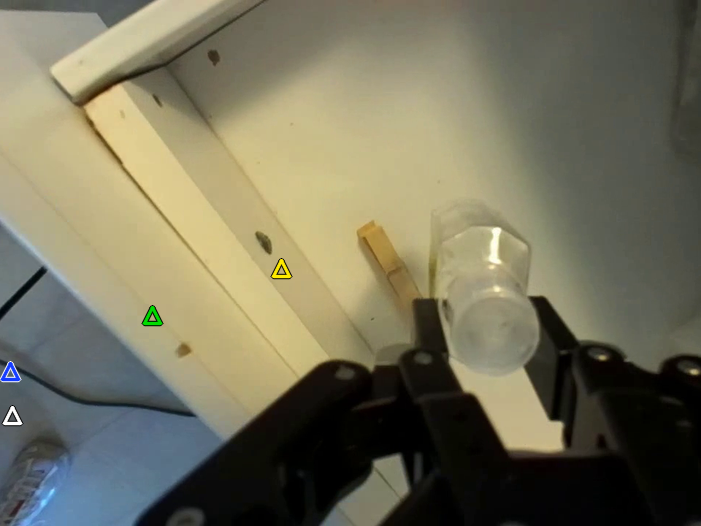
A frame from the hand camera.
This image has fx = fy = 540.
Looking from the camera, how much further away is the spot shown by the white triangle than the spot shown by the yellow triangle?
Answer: Roughly 944 millimetres farther from the camera.
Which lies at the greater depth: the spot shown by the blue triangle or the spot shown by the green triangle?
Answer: The spot shown by the blue triangle is the farther one.
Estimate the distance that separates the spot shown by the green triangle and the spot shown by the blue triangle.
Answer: 1178 millimetres
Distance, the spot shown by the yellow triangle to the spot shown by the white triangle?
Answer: Around 1202 millimetres, point to point.
